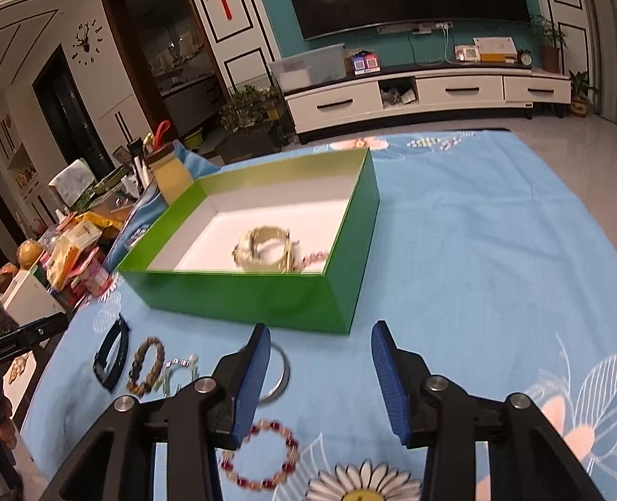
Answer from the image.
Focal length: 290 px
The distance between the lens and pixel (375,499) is 12.4 cm.
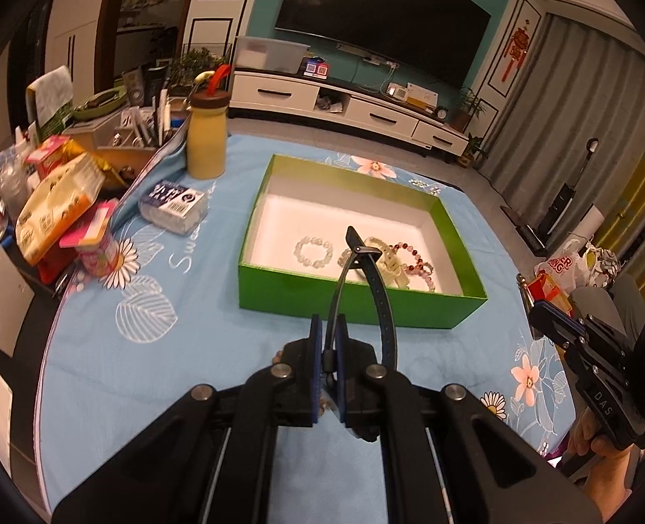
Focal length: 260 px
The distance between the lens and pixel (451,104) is 185.5 cm.
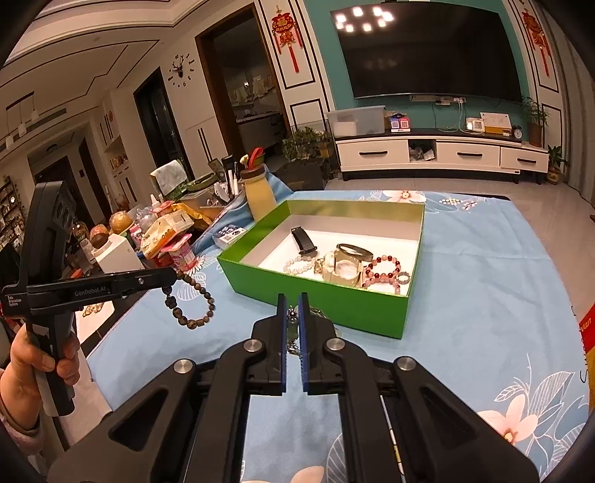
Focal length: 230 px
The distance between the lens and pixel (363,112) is 154.3 cm.
